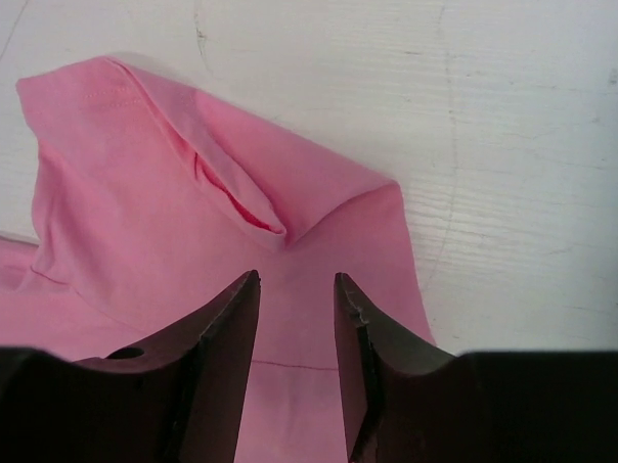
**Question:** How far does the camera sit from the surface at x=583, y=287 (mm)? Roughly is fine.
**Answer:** 182 mm

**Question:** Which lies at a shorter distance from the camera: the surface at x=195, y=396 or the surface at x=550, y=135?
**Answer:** the surface at x=195, y=396

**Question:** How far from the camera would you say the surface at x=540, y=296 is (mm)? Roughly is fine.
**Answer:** 184 mm

